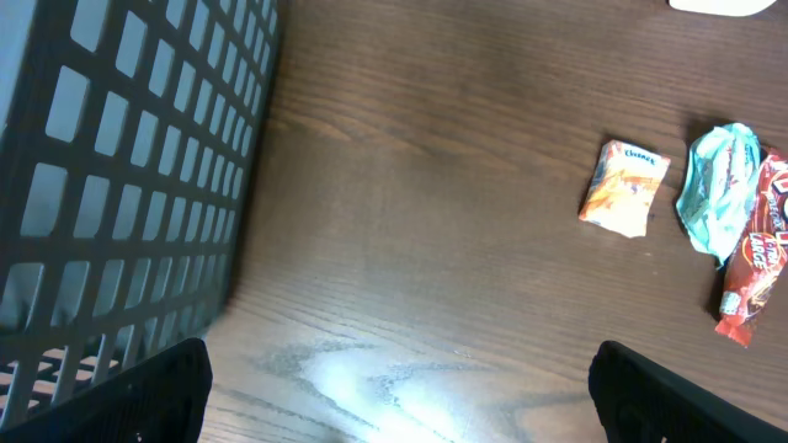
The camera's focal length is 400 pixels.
Input: In the real world, how long is the pale green plastic packet at 715,202, in m?
Output: 0.115
